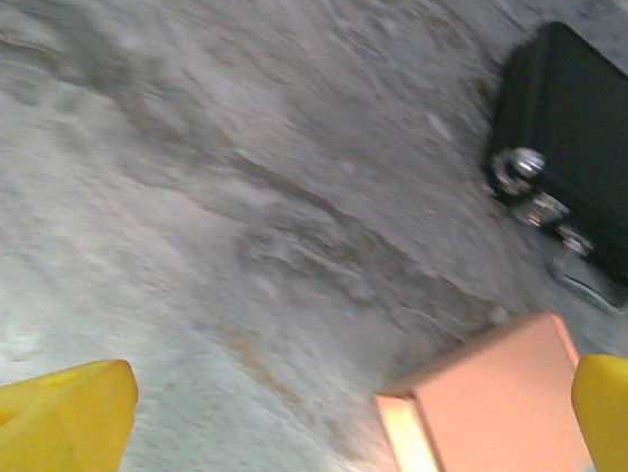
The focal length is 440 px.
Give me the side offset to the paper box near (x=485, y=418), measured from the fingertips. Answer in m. Right: 0.09 metres
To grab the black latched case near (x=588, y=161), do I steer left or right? Right
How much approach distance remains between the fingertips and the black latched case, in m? Around 0.30 metres
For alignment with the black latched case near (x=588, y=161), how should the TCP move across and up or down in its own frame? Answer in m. Right: 0.21 metres and down: 0.05 metres
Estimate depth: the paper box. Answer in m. Around 0.28 metres
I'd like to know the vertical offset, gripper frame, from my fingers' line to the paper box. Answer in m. Down: 0.16 metres
